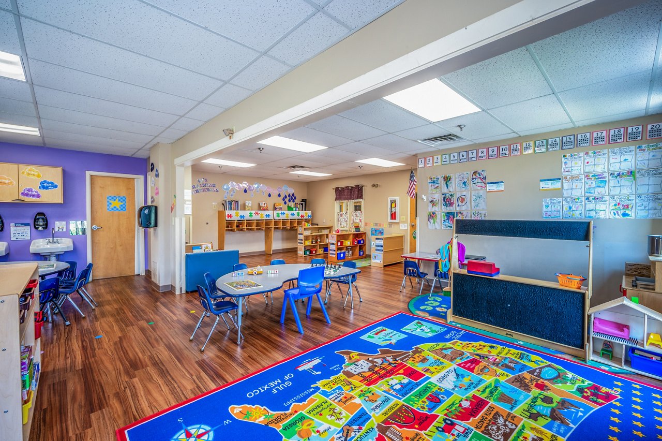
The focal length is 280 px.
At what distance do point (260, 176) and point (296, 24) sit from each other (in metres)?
8.10

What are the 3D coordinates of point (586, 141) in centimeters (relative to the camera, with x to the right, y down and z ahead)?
(375, -117, 411)

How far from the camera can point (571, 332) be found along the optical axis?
313 centimetres

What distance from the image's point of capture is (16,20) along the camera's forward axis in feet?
6.66

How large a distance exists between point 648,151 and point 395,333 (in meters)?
4.07

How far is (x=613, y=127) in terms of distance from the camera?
12.8 feet

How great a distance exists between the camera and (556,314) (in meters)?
3.23

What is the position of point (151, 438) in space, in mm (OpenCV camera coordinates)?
(-1228, 1489, 1911)

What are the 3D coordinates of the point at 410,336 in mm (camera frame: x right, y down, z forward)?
(1002, 1456, 3508)

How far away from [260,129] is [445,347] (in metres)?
3.30

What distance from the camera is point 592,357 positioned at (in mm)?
2973

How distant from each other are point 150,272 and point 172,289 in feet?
5.38

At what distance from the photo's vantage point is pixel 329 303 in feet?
15.9

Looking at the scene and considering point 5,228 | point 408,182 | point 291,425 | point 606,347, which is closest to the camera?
point 291,425

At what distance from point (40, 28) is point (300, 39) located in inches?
77.2

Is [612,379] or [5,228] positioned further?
[5,228]

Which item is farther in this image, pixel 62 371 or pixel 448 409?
pixel 62 371

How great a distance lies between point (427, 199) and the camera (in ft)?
19.4

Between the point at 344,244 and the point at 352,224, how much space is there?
1.40 metres

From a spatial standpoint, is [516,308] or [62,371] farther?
[516,308]

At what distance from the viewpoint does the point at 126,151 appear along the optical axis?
19.9 feet

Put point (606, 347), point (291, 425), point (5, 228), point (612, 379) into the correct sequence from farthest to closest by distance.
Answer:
point (5, 228) → point (606, 347) → point (612, 379) → point (291, 425)

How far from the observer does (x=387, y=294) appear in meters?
5.43
